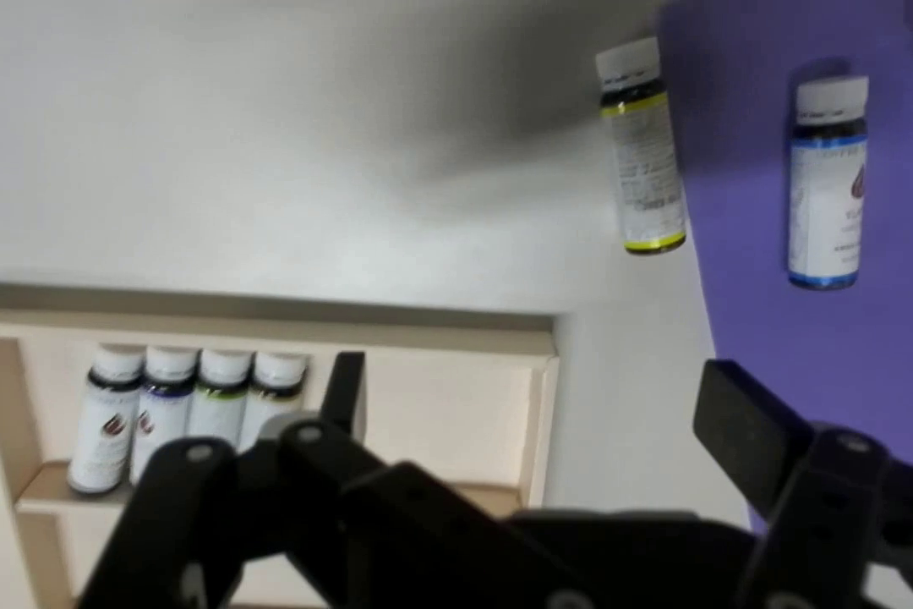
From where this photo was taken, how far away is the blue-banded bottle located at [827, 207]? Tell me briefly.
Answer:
Close to 0.233m.
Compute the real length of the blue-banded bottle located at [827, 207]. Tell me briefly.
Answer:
It measures roughly 0.079m.
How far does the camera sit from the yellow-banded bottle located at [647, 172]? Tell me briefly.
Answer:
0.235m.
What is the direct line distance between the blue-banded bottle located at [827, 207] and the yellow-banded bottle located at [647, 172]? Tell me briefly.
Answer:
I get 0.068m.
